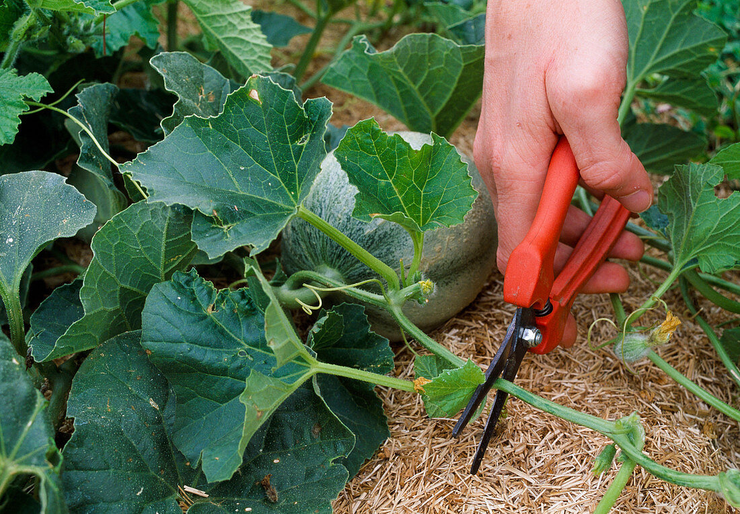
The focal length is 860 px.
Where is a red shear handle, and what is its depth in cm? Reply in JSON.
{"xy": [542, 235], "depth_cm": 44.4}
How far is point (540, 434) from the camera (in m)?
0.50
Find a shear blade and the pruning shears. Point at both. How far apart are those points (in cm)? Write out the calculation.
Shear blade: at (494, 373), depth ≈ 44.2 cm
Pruning shears: at (544, 284), depth ≈ 45.0 cm
Offset in the image plane ≈ 5.3 cm
Depth offset = 45.0 - 44.2 = 0.8 cm
Straight-line distance = √(offset in the image plane² + depth offset²) = √(5.3² + 0.8²) = 5.4 cm
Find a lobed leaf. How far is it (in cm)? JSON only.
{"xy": [214, 367], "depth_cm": 44.5}
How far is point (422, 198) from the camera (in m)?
0.46
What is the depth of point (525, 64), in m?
0.48
